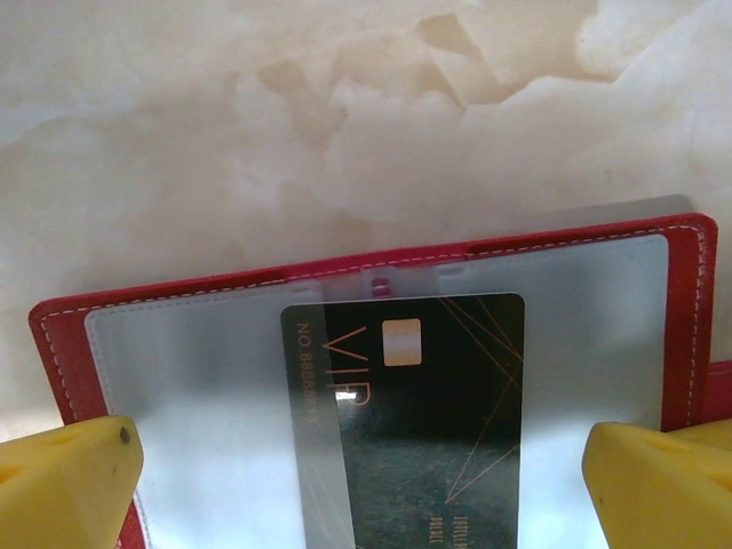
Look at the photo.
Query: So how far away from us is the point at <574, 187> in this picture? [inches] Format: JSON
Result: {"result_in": 4.2}
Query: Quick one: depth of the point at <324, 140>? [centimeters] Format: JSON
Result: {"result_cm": 10.2}
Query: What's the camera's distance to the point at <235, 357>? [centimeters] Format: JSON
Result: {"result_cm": 10.6}
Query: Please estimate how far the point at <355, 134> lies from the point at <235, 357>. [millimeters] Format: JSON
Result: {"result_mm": 59}
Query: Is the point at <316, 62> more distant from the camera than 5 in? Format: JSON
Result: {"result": false}
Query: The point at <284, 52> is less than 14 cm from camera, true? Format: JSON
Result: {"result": true}
